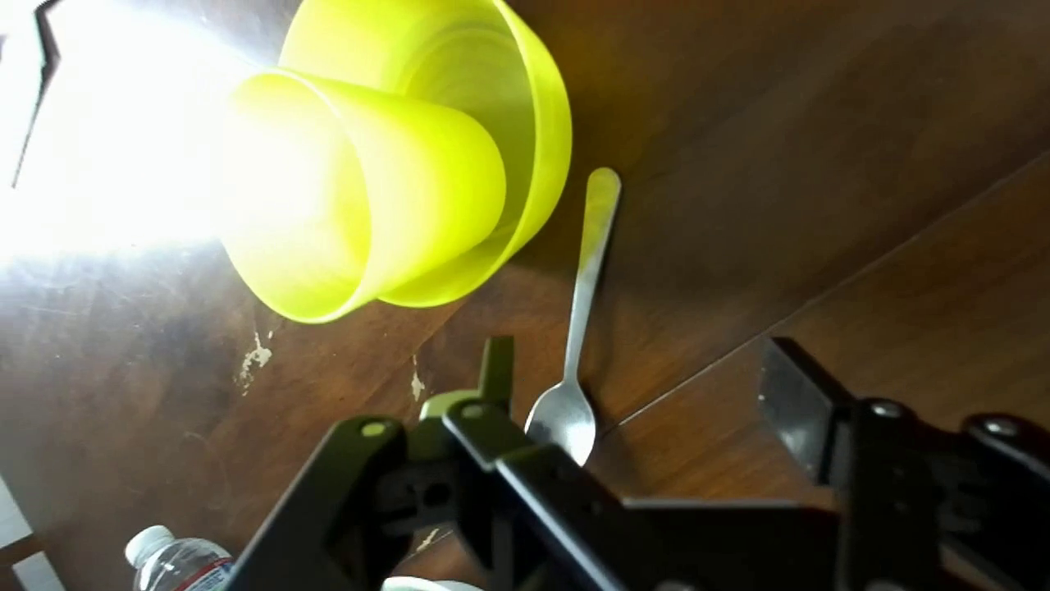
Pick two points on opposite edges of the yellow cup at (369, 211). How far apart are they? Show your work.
Real size ~ 9.2 cm
Edges: (226, 181), (487, 237)
Size in the image = sqrt((487 - 226)**2 + (237 - 181)**2) = 267 px
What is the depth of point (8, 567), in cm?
69.2
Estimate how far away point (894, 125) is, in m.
0.175
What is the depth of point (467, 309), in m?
0.272
